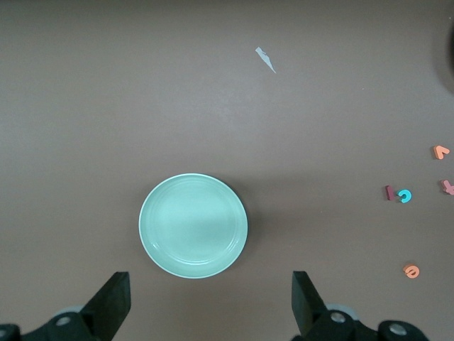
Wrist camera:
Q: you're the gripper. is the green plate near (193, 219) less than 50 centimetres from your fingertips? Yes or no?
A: Yes
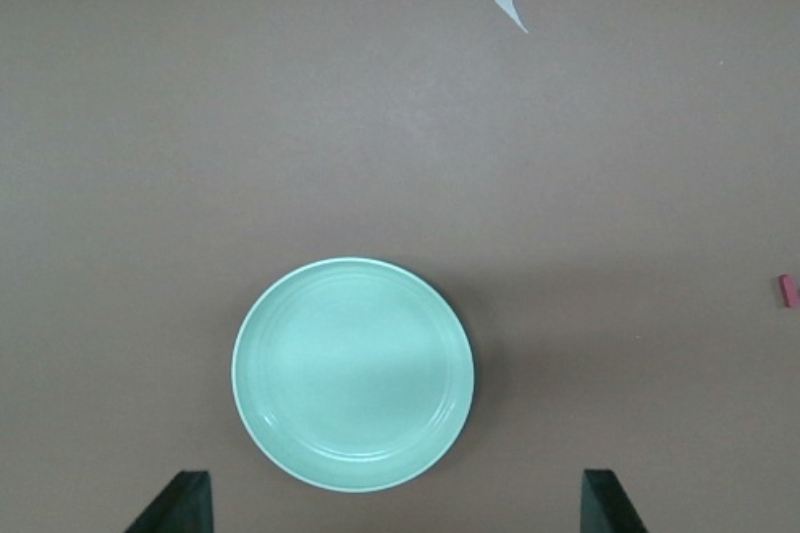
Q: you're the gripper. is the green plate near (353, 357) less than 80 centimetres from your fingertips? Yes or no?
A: Yes
